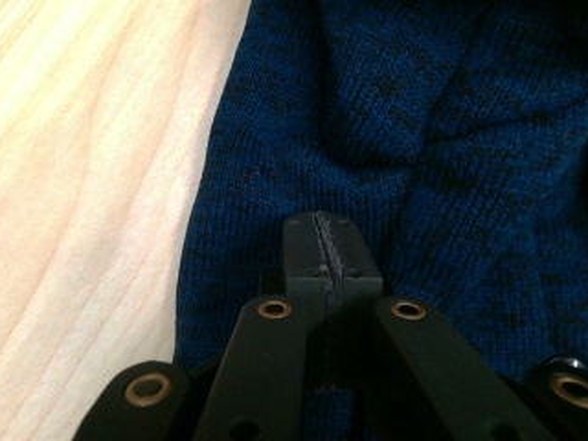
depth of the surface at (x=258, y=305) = 73 mm
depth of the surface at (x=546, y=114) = 125 mm
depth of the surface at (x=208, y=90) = 127 mm
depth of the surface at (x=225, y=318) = 94 mm
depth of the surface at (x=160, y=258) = 115 mm
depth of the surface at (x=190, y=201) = 119 mm
